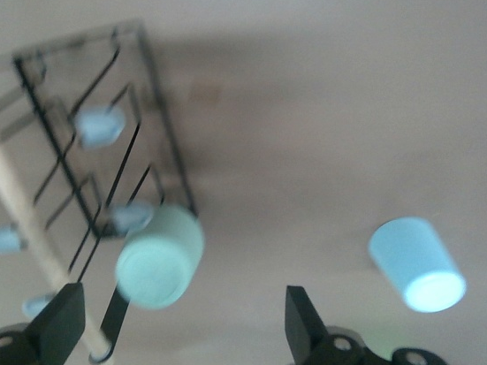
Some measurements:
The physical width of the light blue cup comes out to 6.9 cm.
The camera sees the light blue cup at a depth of 35.0 cm.
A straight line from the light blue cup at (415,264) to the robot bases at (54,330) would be 35.5 cm long.
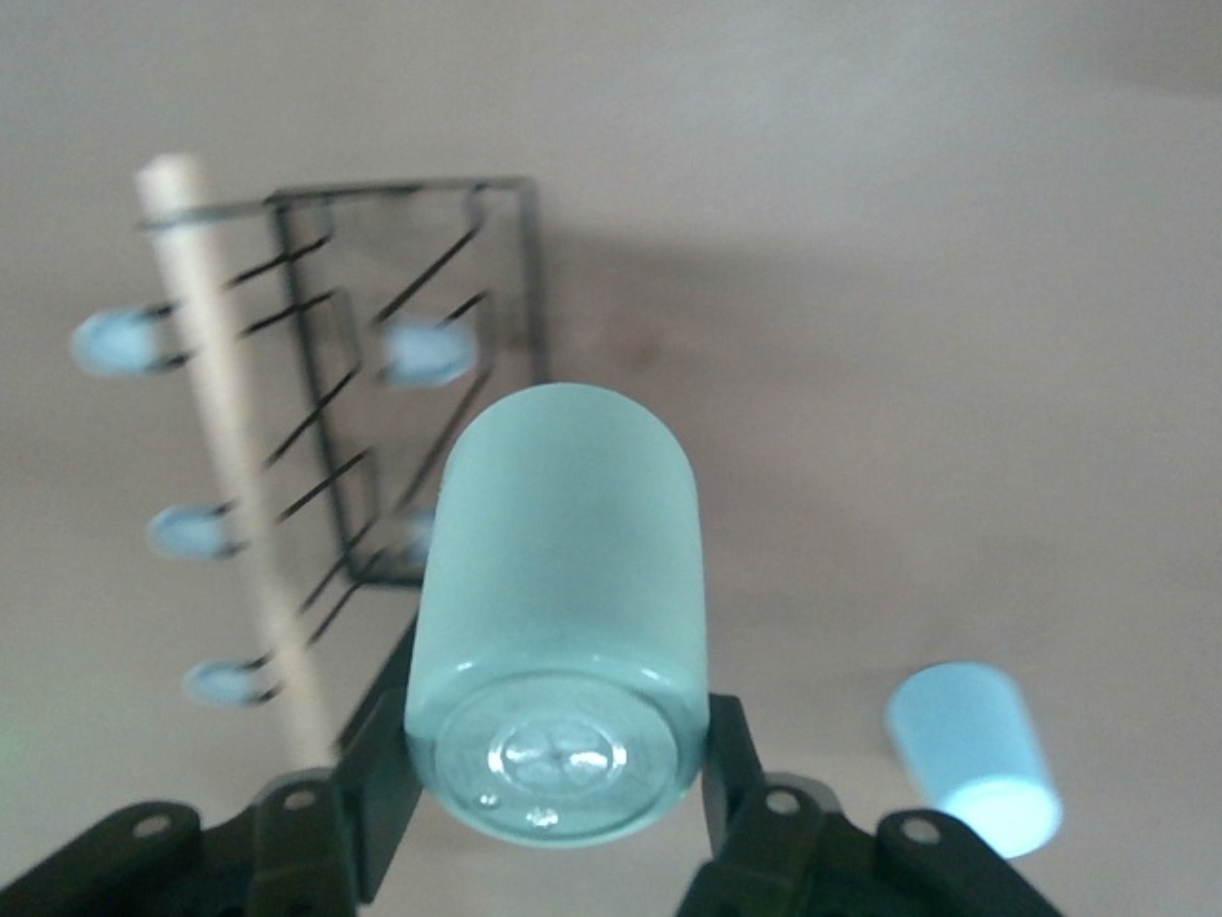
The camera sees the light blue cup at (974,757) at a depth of 37.9 cm.
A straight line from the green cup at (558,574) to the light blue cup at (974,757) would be 33.5 cm long.
